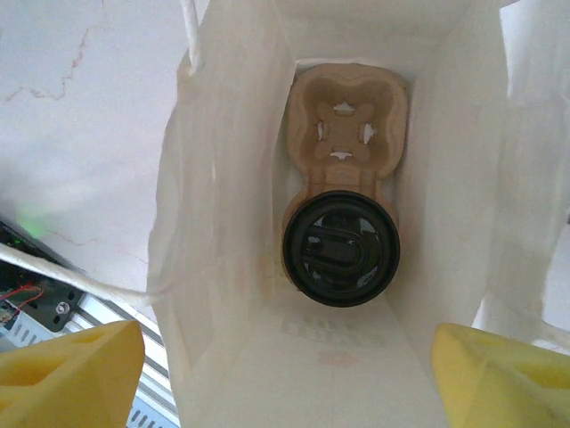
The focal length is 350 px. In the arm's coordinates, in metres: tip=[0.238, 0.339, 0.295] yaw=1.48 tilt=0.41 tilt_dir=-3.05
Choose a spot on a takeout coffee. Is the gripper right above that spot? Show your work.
Takeout coffee: at (341, 248)
Going straight down, the gripper lands at: (304, 245)
Error right in the picture ~ 0.027 m
Error up in the picture ~ -0.001 m
Picture right, in the arm's axes = (cos(yaw), sin(yaw)) = (cos(1.48), sin(1.48)) = (0.091, 0.996)
Picture up, in the arm's axes = (-sin(yaw), cos(yaw)) = (-0.996, 0.091)
Move = error right * picture right + error up * picture up = 0.027 * (0.091, 0.996) + (-0.001) * (-0.996, 0.091) = (0.003, 0.027) m
New position = tip + move = (0.238, 0.339) + (0.003, 0.027) = (0.241, 0.366) m
Distance to move = sqrt(0.003**2 + 0.027**2) = 0.027 m
Lined up (within 0.02 m)? 0.027 >= 0.02, so no
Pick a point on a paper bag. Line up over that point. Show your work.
Paper bag: at (223, 177)
Going straight down, the gripper lands at: (304, 245)
Error right in the picture ~ -0.038 m
Error up in the picture ~ 0.047 m
Picture right, in the arm's axes = (cos(yaw), sin(yaw)) = (cos(1.48), sin(1.48)) = (0.091, 0.996)
Picture up, in the arm's axes = (-sin(yaw), cos(yaw)) = (-0.996, 0.091)
Move = error right * picture right + error up * picture up = -0.038 * (0.091, 0.996) + 0.047 * (-0.996, 0.091) = (-0.050, -0.034) m
New position = tip + move = (0.238, 0.339) + (-0.050, -0.034) = (0.188, 0.305) m
Distance to move = sqrt((-0.050)**2 + (-0.034)**2) = 0.060 m
Already lined up (within 0.02 m)? 0.060 >= 0.02, so no
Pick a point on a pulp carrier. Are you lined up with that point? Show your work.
Pulp carrier: at (346, 116)
Going straight down, the gripper lands at: (304, 245)
Error right in the picture ~ 0.040 m
Error up in the picture ~ 0.117 m
Picture right, in the arm's axes = (cos(yaw), sin(yaw)) = (cos(1.48), sin(1.48)) = (0.091, 0.996)
Picture up, in the arm's axes = (-sin(yaw), cos(yaw)) = (-0.996, 0.091)
Move = error right * picture right + error up * picture up = 0.040 * (0.091, 0.996) + 0.117 * (-0.996, 0.091) = (-0.113, 0.050) m
New position = tip + move = (0.238, 0.339) + (-0.113, 0.050) = (0.125, 0.389) m
Distance to move = sqrt((-0.113)**2 + 0.050**2) = 0.124 m
Lined up (within 0.02 m)? 0.124 >= 0.02, so no
